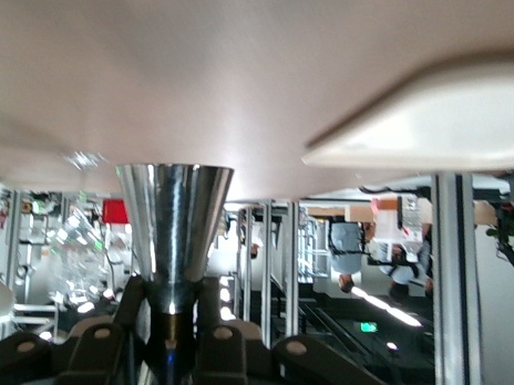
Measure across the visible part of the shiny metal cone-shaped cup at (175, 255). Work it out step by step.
Real size ~ 4.9 cm
Opposite edges: (175, 165), (175, 313)
Apparent size = 313 - 165 = 148 px
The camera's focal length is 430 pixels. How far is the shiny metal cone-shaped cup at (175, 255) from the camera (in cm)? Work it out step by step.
Distance = focal length * real size / apparent size = 430 * 4.9 / 148 = 14.2 cm
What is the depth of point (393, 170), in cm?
66.2
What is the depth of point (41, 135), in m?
0.440
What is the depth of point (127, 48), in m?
0.197
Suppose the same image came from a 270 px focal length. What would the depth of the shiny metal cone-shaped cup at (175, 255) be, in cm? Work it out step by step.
Distance = focal length * real size / apparent size = 270 * 4.9 / 148 = 8.9 cm
